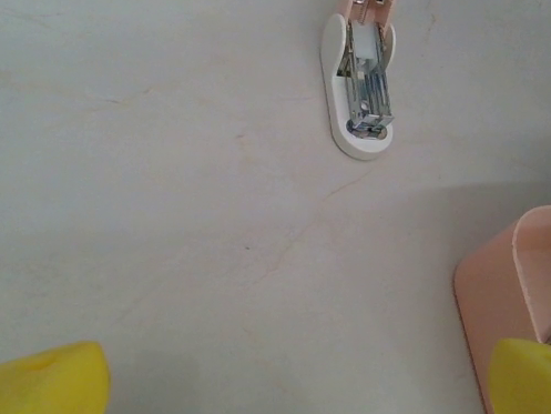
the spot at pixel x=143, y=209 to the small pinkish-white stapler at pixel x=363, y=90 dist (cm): 10
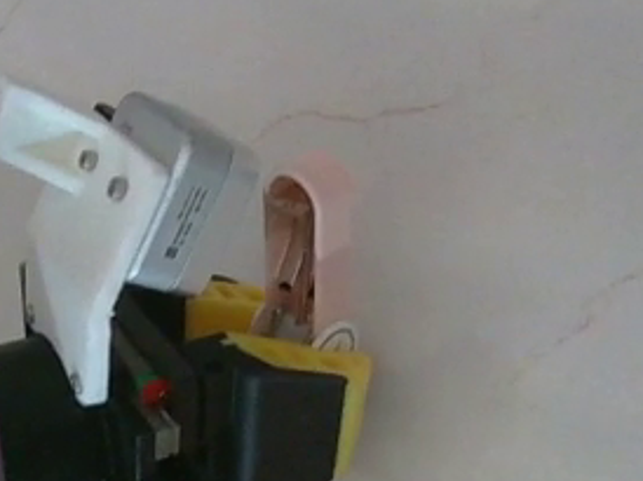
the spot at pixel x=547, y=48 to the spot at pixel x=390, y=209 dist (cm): 8
